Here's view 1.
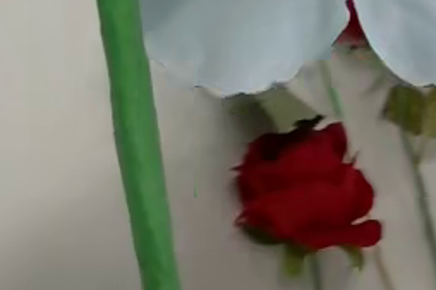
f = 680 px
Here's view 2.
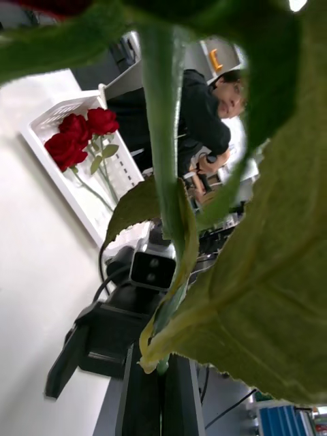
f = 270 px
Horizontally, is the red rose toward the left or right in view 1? right
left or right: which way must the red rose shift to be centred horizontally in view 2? right
